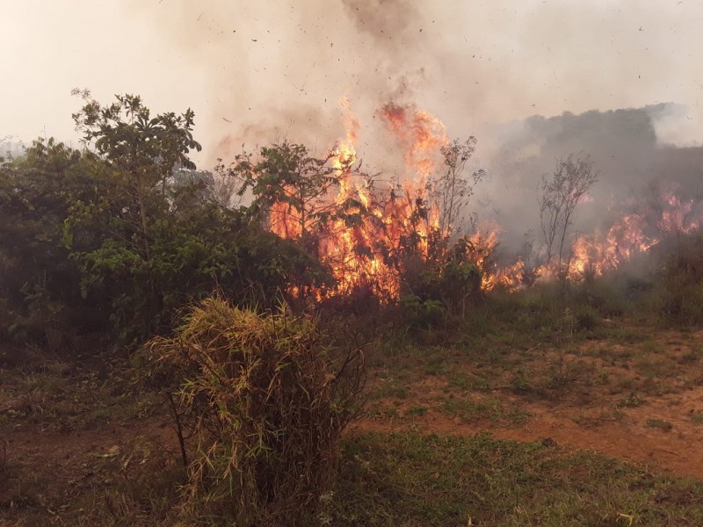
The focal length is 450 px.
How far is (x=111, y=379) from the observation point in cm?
662

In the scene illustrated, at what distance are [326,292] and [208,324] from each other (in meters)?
5.48

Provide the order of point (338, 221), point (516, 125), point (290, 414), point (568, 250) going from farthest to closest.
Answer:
point (516, 125) → point (568, 250) → point (338, 221) → point (290, 414)

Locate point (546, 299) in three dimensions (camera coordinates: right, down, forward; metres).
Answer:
(4.12, 0.75, 9.51)

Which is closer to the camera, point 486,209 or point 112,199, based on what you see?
point 112,199

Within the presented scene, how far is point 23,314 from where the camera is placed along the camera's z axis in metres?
7.93

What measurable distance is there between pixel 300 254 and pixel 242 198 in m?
4.33

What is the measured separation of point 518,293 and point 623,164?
1500 centimetres

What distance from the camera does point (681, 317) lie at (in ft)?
26.6

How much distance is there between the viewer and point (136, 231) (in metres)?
7.58

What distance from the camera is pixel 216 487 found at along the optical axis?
3.30 meters

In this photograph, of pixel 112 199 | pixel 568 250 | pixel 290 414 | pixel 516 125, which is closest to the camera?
pixel 290 414

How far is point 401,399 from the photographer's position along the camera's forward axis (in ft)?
19.4

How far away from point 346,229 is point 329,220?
0.43 m

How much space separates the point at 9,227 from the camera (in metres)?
7.52

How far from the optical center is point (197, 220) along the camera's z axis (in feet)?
26.0

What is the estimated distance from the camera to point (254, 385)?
320 cm

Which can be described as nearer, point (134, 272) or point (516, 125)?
point (134, 272)

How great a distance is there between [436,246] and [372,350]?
10.9 feet

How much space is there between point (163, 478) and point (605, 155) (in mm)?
23566

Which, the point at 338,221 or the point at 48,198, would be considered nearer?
the point at 48,198

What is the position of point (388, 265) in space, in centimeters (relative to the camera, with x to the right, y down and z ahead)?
(79, 5, 952)

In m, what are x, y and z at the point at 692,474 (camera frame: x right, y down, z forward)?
(2.96, 1.83, 3.89)
